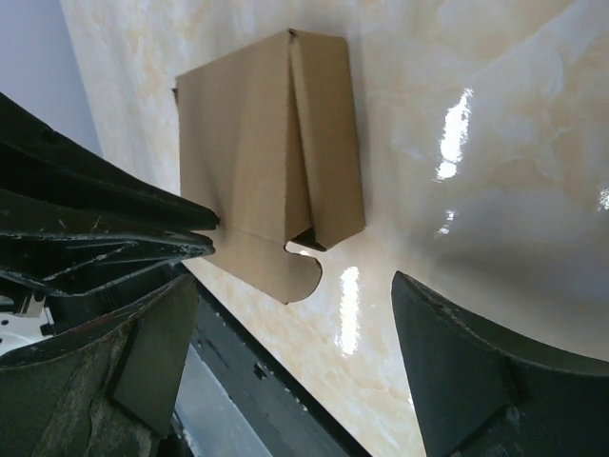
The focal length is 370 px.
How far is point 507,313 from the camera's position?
129mm

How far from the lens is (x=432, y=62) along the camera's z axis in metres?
0.123

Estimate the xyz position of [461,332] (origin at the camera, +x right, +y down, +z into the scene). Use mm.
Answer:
(38, 24, 89)

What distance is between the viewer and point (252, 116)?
6.40 inches

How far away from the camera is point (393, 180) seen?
15.2 cm

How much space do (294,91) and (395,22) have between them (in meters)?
0.043

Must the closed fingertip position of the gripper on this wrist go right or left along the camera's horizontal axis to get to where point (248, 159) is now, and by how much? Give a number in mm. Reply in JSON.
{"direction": "left", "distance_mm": 21}

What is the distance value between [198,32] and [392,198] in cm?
18.3

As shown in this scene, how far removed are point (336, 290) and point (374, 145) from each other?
3.47 inches

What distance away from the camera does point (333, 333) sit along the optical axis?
225 mm

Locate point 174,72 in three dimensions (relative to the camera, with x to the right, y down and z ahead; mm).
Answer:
(-104, -127, 295)

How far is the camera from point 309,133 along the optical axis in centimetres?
14.4

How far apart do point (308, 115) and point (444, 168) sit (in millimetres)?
54

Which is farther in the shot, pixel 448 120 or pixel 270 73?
pixel 270 73

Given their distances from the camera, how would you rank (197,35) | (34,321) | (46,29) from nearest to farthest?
(197,35) → (34,321) → (46,29)

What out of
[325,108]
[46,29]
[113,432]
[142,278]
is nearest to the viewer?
[113,432]

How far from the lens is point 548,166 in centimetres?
10.5

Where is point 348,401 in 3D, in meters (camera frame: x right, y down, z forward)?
(0.028, 0.108, 0.235)

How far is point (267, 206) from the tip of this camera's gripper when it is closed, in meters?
0.035

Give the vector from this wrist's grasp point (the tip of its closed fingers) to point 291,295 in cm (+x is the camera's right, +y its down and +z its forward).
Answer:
(-0.1, 0.6, 0.3)

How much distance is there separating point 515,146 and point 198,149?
0.163 metres

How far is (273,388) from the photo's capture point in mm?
328

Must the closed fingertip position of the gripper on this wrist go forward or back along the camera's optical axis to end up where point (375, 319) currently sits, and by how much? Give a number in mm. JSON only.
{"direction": "forward", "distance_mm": 40}

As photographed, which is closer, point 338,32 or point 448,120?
point 448,120

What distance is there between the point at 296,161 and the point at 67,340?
97 millimetres

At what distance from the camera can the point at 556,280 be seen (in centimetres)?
11.3
